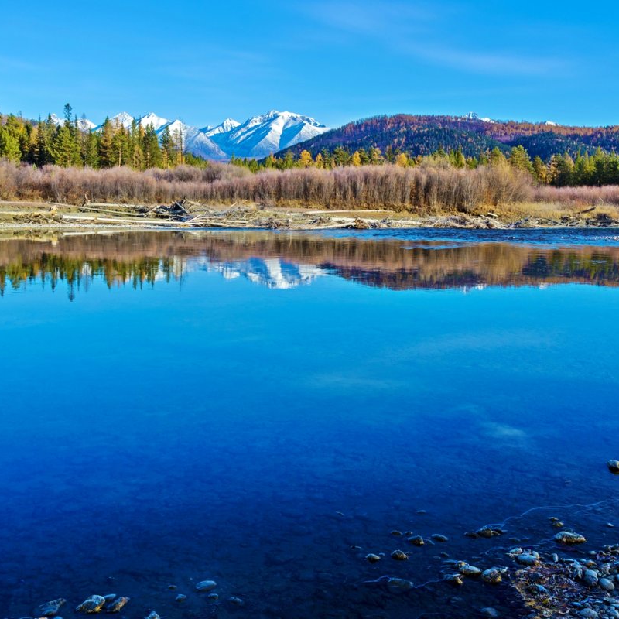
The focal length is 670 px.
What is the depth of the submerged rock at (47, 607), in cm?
365.0
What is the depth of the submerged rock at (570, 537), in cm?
446.1
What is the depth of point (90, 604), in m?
3.668
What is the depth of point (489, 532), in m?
4.543
